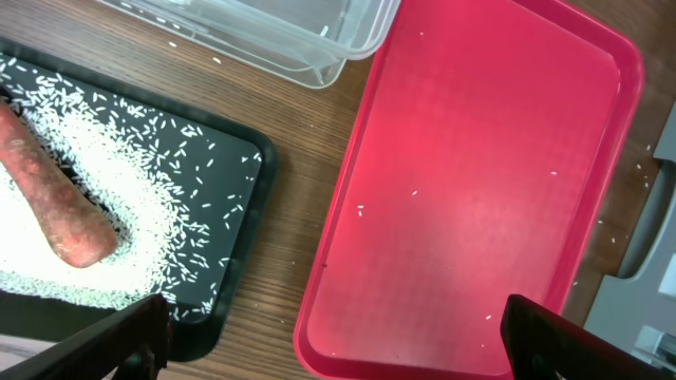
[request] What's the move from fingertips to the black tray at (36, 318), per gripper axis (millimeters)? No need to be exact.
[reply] 223 millimeters to the left; 123 millimeters down; 113 millimeters forward
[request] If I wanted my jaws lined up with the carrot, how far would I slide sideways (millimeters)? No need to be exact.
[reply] 178 millimeters to the left
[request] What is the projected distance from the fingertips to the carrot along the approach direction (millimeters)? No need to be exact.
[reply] Approx. 125 millimeters
